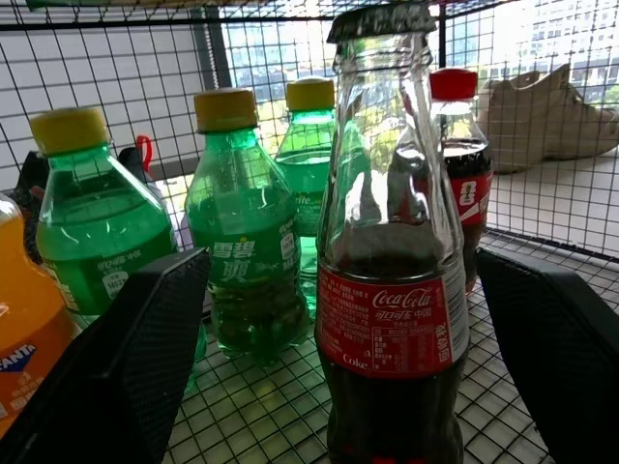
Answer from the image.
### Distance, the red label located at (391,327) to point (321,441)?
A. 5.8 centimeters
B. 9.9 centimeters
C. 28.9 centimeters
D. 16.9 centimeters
B

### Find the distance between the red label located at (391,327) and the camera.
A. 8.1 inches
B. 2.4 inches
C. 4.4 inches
C

